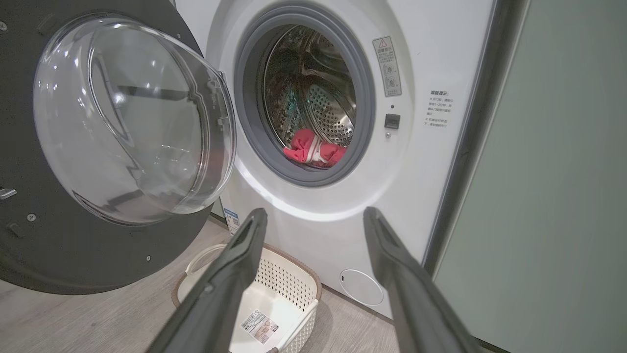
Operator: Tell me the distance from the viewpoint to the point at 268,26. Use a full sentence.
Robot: From the lens, the point at 268,26 is about 44.0 cm away.
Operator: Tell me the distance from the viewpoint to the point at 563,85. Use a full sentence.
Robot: From the lens, the point at 563,85 is about 26.6 cm away.
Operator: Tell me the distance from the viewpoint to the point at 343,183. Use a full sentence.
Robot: From the lens, the point at 343,183 is about 51.6 cm away.
